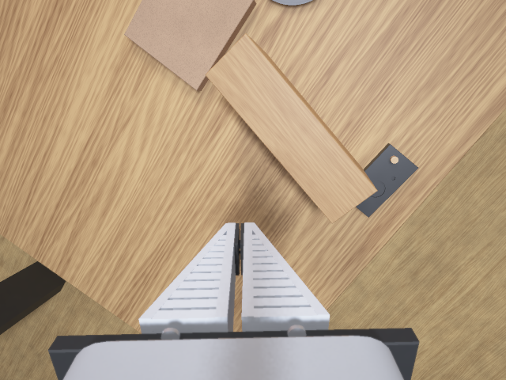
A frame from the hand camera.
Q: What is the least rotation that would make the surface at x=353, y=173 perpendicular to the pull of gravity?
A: 0 degrees
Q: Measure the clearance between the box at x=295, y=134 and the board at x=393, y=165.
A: 0.5 centimeters
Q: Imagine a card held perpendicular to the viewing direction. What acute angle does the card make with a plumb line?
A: 72 degrees
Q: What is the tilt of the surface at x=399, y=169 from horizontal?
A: 0 degrees
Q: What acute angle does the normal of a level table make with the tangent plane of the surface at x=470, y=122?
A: 90 degrees
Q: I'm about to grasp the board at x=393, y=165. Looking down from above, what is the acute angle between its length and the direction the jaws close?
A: 50 degrees
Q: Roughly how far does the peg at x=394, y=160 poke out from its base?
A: 0.9 centimeters
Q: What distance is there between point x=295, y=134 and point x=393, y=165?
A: 21.0 centimeters
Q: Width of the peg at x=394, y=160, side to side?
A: 1.1 centimeters
